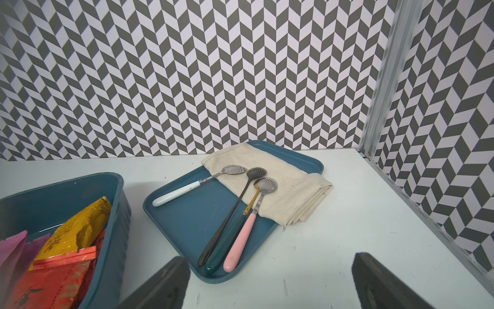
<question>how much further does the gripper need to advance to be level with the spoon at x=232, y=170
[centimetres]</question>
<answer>27.2 cm</answer>
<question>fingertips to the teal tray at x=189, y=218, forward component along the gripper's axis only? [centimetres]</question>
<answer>15.5 cm</answer>
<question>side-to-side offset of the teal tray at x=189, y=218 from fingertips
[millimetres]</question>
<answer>left by 109 mm</answer>
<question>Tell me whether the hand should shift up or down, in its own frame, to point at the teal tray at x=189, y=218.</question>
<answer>down</answer>
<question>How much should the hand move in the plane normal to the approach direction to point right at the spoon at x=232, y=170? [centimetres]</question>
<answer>left by 4.7 cm / down by 10.9 cm</answer>
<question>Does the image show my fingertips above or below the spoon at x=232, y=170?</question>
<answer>below</answer>
